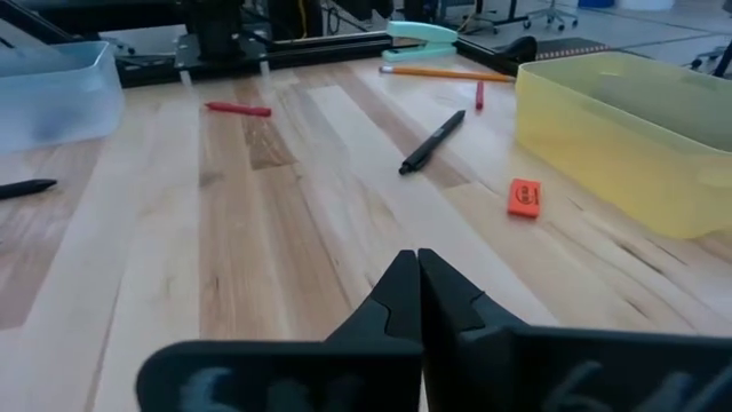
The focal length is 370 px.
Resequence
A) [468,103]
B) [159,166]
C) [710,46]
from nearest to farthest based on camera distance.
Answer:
[159,166]
[468,103]
[710,46]

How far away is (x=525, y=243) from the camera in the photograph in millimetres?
243

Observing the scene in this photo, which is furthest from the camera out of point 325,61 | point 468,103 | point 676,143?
point 325,61

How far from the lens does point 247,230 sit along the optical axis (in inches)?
10.10

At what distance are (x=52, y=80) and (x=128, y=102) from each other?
0.12 meters

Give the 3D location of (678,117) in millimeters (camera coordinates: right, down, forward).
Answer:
(270, -80, 322)

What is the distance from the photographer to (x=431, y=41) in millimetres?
587

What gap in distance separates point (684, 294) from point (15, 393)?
34.3 cm

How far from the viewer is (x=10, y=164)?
33.3 centimetres

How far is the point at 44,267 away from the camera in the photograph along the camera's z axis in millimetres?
230

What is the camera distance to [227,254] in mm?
238

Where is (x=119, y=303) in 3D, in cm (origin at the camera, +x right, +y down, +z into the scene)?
(-14.3, 5.4, 20.7)

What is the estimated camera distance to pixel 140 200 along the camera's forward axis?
0.29 metres

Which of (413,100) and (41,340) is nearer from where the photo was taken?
(41,340)

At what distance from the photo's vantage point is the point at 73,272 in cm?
22.6

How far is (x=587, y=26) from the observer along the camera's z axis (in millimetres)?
4064

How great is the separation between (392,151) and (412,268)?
0.26 metres

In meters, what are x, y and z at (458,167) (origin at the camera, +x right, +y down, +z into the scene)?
(0.074, -0.035, 0.320)

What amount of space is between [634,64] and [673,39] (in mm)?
4490

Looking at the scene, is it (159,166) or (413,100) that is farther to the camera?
(413,100)

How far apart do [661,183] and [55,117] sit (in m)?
0.51

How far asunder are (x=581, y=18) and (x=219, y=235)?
5.38 metres

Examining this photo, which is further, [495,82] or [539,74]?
[495,82]
